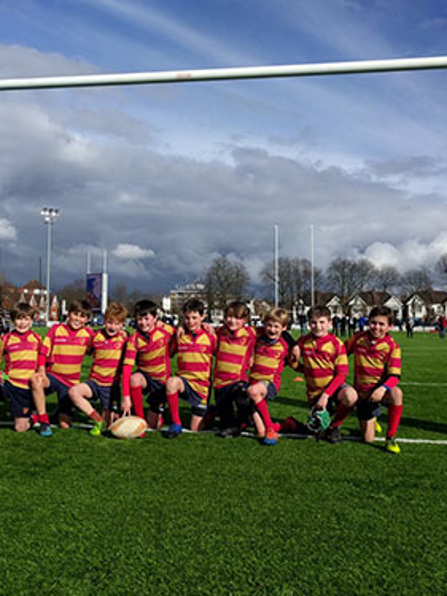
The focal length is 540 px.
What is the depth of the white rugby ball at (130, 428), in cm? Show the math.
Edges: (108, 428), (147, 427)
Physical span ≈ 39.4 cm
Apparent span = √((147 − 108)² + (428 − 427)²) = 39 px
Distance from the camera = focal length × physical span ÷ apparent span = 540 × 39.4 ÷ 39 = 545.5 cm
